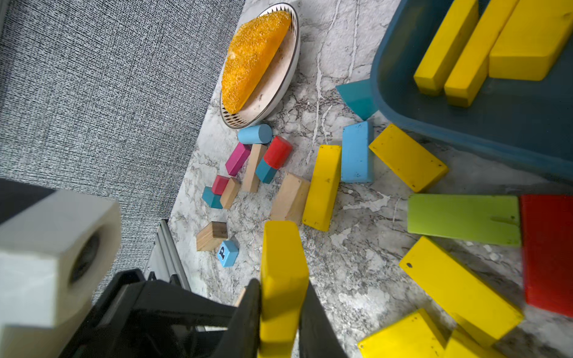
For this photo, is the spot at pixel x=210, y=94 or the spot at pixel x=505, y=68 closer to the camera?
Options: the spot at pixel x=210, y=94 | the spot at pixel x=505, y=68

the spot at pixel x=505, y=68

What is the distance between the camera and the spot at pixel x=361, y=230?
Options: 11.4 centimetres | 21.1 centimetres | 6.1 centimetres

21.1 centimetres

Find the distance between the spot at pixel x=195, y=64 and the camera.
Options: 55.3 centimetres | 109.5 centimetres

55.3 centimetres

